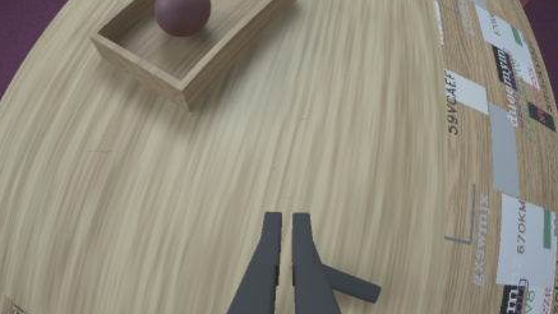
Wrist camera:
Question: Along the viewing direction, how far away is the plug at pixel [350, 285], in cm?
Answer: 14.2 centimeters

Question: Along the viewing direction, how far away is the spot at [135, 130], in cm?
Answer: 17.5 centimeters

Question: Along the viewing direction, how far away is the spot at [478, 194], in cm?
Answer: 18.0 centimeters

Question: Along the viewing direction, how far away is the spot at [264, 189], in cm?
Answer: 16.9 centimeters

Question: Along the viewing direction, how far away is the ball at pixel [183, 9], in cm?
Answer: 16.7 centimeters

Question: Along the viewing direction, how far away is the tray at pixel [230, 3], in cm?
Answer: 21.8 centimeters

